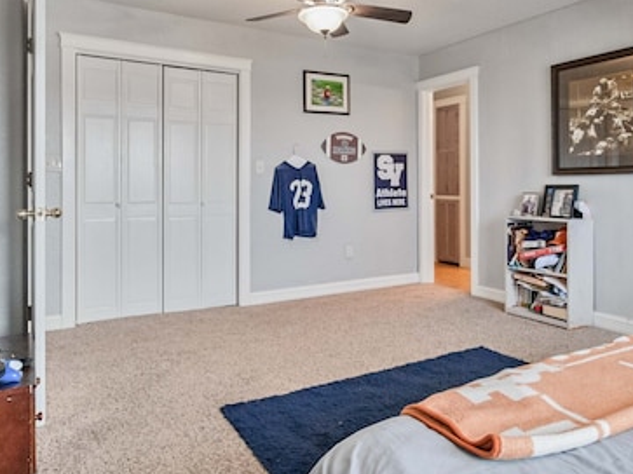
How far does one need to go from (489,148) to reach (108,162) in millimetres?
3204

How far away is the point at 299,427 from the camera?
2323mm

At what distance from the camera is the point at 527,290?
4083 mm

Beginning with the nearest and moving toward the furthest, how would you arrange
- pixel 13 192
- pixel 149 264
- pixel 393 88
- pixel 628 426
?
pixel 628 426 < pixel 13 192 < pixel 149 264 < pixel 393 88

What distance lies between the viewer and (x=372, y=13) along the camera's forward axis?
3.01m

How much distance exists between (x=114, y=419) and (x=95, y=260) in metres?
2.01

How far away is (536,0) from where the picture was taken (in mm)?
3656

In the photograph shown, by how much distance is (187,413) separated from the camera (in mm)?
2558

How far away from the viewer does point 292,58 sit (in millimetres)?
4798

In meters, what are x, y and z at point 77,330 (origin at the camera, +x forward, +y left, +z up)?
(4.07, 1.70, -0.66)

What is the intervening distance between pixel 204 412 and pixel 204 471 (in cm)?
52

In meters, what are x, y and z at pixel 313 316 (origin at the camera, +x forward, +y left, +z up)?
(4.27, 0.01, -0.63)

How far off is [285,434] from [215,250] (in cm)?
262

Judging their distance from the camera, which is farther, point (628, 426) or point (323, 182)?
point (323, 182)

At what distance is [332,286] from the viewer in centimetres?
514

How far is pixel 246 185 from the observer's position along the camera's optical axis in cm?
468

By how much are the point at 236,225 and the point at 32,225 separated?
242 cm

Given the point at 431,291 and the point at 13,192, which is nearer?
the point at 13,192

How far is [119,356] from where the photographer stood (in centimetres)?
344

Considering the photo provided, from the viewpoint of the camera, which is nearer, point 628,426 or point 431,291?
point 628,426

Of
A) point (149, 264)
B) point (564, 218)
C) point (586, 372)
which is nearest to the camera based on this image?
point (586, 372)

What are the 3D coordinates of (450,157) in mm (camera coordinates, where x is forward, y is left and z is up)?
(6870, -1839, 1083)

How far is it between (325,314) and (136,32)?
270 centimetres
